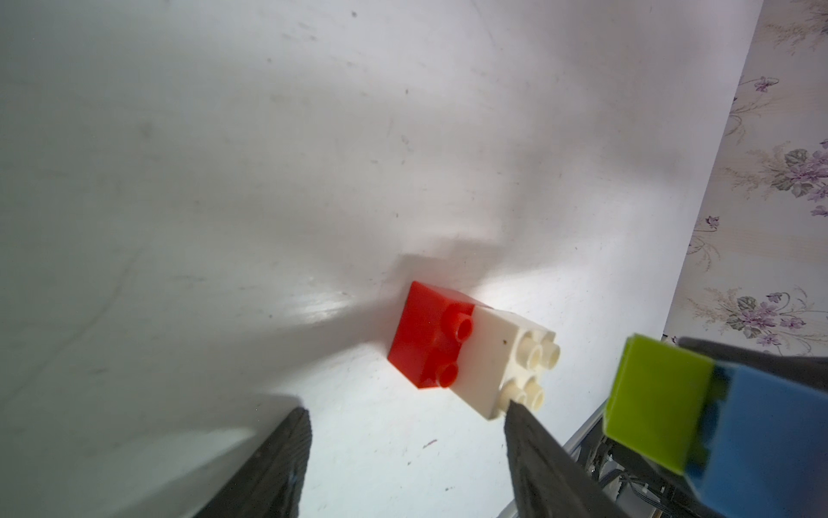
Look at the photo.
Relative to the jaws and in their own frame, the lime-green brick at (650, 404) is three inches right, zero inches up and zero inches back.
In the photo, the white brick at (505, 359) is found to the right of the gripper.
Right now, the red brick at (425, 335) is one inch from the gripper tips.
